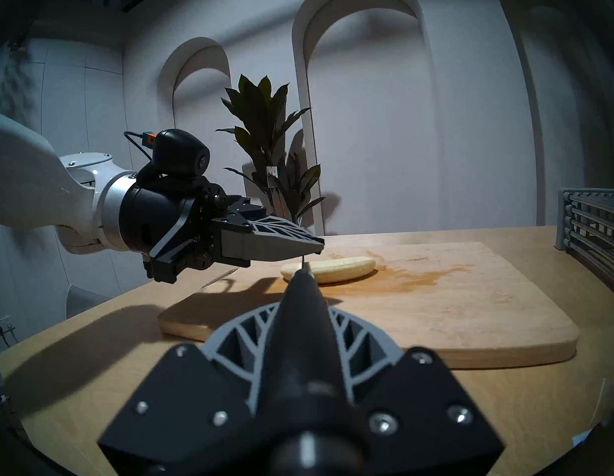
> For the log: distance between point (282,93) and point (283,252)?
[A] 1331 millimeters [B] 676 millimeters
[A] 1331 millimeters
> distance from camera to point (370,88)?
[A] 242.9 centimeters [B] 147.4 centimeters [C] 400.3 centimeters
[B] 147.4 centimeters
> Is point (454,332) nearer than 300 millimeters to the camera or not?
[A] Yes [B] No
[A] Yes
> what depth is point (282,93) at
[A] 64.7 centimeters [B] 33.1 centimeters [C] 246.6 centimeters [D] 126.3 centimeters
[D] 126.3 centimeters
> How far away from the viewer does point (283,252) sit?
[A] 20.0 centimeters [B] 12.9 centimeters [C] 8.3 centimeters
[A] 20.0 centimeters
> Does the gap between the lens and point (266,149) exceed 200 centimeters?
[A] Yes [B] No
[B] No
